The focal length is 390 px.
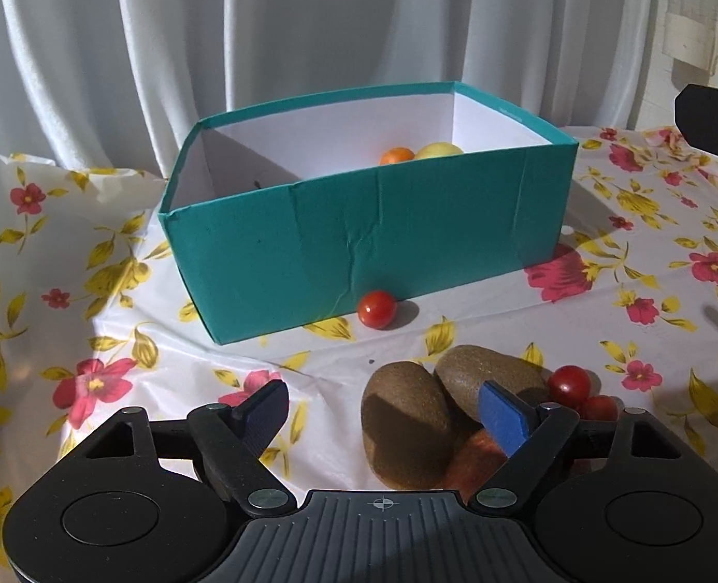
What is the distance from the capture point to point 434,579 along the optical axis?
4.3 cm

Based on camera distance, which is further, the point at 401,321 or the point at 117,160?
the point at 117,160

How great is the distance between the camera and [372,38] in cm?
43.8

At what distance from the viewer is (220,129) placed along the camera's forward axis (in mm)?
351

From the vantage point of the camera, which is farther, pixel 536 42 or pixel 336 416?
pixel 536 42

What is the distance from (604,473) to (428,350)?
188 mm

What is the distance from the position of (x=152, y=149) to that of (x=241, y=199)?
1.196 ft

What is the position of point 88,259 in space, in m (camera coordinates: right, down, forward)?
(-0.286, -0.034, 0.336)

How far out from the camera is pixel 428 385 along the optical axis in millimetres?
188

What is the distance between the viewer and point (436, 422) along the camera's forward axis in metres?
0.173

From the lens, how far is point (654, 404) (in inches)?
7.55

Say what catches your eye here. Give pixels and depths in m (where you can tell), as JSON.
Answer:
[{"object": "yellow fruit", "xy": [439, 149]}, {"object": "floral tablecloth", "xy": [666, 272], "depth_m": 0.281}, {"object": "teal box", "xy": [360, 241], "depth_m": 0.236}, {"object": "cherry tomato", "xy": [377, 307], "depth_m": 0.253}]

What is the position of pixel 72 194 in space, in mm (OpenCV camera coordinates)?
(-323, -108, 338)

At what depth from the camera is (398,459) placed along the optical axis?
167 mm

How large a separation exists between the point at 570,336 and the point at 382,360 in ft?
0.440

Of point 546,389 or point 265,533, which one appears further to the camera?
point 546,389

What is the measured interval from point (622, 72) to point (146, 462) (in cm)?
82.4

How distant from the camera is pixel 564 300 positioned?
10.58 inches
